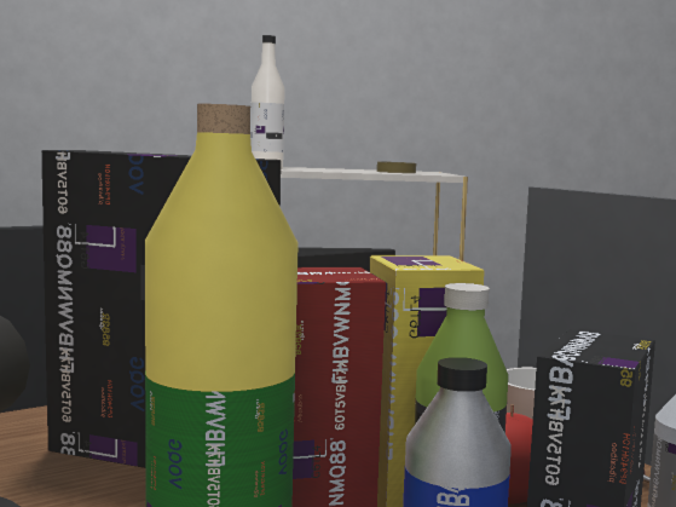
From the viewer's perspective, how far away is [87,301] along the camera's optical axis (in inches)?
29.80

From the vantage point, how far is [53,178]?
75.4cm

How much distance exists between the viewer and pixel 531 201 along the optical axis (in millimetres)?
1321

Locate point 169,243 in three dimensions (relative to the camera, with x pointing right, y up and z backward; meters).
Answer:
(-0.091, 0.005, -0.464)

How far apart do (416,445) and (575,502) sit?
0.428 ft

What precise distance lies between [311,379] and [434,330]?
0.101m

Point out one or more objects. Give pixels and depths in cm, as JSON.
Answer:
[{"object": "box", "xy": [336, 412], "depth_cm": 58.1}]

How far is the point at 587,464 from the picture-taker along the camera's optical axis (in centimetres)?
54.2

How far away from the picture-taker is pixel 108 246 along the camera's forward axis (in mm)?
742

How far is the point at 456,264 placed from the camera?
63.8 centimetres

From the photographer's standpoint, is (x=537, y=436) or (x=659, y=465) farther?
(x=659, y=465)

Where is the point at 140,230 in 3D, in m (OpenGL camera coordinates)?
(-0.167, 0.019, -0.729)

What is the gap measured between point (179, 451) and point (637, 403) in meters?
0.296

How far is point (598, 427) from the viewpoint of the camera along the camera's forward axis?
0.537 metres

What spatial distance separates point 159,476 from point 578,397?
0.872ft

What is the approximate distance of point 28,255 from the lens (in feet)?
9.255

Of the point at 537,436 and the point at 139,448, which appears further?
the point at 139,448
